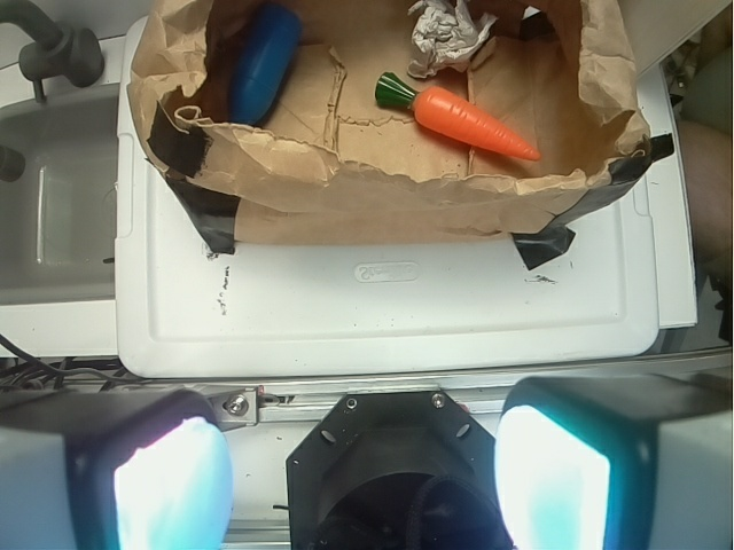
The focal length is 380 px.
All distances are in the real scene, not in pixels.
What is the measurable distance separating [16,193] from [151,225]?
168 mm

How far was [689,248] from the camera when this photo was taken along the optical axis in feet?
0.904

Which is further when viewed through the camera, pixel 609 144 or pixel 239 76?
pixel 239 76

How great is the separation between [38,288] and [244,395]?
8.26 inches

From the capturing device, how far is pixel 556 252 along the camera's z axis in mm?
275

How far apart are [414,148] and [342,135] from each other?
0.056m

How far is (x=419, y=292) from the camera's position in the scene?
0.917 feet

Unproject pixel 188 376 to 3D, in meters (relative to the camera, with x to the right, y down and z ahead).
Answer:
(-0.120, 0.072, 0.281)

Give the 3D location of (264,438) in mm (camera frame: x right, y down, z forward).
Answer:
(-63, 119, 281)

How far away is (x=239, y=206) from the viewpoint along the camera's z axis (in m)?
0.224

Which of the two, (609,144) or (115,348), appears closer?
(609,144)

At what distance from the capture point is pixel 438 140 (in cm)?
28.7

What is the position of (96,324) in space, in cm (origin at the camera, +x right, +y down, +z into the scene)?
(-20.2, 3.5, 29.3)

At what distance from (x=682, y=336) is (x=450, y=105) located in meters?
0.258

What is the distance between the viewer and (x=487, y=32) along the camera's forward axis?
0.831ft

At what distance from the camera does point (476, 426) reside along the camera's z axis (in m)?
0.260

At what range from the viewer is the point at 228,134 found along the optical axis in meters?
0.157

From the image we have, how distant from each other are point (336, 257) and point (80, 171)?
24.8 cm

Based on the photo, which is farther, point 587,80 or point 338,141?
point 338,141

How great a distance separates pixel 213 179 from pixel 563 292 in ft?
0.824

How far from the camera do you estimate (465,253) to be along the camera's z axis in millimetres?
280
